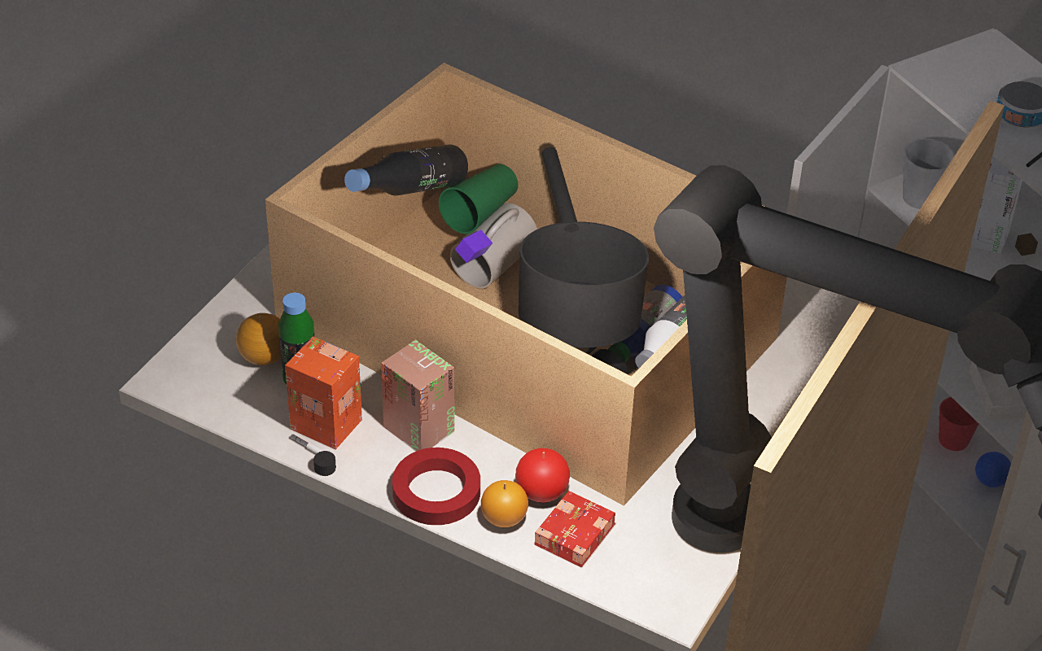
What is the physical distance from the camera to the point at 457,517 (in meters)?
2.488

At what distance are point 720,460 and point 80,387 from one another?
174.5cm

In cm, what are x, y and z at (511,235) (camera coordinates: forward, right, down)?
(280.3, -1.4, -13.1)

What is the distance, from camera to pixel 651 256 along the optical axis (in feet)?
9.194

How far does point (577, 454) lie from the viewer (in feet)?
8.257

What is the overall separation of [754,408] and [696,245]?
547 millimetres

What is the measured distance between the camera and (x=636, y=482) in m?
2.521

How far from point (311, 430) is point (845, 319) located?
31.28 inches

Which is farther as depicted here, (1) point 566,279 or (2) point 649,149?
(2) point 649,149

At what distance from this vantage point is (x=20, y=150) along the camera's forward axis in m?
4.253

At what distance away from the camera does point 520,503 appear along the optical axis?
8.064 ft

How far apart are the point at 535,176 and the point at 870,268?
0.802 m

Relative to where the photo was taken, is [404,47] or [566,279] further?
[404,47]

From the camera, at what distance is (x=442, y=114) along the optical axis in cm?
289.0

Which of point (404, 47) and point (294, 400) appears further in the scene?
point (404, 47)

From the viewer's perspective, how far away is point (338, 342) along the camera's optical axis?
2.705 m

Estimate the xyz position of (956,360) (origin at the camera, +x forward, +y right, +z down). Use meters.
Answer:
(3.452, 0.782, 0.062)
